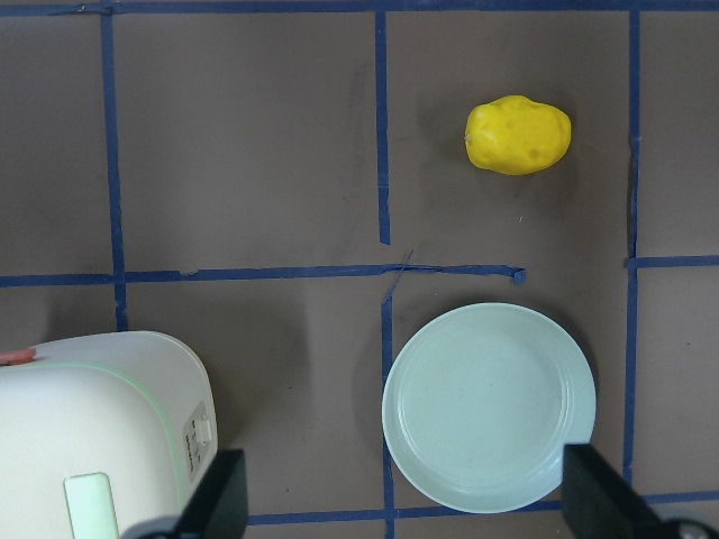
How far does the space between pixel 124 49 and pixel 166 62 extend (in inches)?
1.51

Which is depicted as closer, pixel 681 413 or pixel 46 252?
pixel 46 252

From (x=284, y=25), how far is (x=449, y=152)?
0.609 feet

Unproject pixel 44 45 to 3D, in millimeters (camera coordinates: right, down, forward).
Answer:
(-283, -194, 453)

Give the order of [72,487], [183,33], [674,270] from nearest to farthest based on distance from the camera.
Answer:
[72,487]
[183,33]
[674,270]

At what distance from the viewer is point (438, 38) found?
468 millimetres

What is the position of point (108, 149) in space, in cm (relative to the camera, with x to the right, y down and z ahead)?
(-23.1, -10.4, 46.4)

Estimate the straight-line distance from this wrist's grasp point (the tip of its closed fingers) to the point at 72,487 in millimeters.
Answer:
241

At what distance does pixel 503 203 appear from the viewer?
1.585 ft

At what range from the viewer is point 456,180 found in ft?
1.572

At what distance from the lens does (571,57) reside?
47.5 centimetres

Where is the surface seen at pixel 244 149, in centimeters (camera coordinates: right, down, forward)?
(-11.0, -10.5, 46.8)

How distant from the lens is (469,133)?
442 millimetres

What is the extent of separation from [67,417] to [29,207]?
9.84 inches

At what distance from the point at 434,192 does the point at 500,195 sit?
62 mm

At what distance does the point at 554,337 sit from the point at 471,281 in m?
0.091

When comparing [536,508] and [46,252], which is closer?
[46,252]

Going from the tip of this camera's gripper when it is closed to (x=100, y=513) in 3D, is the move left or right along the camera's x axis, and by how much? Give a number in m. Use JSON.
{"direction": "left", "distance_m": 0.167}

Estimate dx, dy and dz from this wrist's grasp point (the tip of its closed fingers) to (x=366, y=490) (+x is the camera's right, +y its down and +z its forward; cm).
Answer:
(-1.0, 15.6, 34.0)

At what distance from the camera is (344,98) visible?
46.9 cm

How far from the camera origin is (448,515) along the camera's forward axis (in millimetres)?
506

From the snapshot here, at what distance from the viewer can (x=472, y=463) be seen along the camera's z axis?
493 mm

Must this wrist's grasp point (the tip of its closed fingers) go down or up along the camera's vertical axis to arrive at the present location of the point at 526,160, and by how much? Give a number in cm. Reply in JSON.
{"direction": "up", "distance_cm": 14.8}

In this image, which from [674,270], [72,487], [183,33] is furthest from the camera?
[674,270]

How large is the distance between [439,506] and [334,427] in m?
0.131

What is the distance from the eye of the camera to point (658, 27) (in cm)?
47.7

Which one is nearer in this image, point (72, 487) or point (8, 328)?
point (72, 487)
